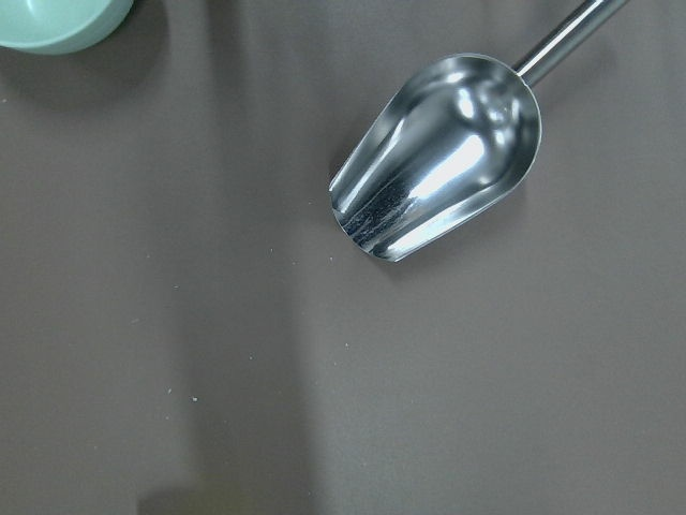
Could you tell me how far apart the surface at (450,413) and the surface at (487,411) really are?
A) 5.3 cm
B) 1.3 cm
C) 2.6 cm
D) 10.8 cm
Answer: C
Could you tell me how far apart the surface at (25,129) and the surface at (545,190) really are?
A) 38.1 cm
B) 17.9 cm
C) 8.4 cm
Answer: A
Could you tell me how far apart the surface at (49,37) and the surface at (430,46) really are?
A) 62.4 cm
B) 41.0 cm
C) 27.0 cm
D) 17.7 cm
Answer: C
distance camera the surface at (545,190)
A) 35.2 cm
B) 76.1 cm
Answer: A
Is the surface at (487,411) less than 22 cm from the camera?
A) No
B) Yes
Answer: A
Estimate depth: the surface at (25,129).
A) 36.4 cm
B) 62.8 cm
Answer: A
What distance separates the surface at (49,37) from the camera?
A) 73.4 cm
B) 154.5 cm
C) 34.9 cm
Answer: C
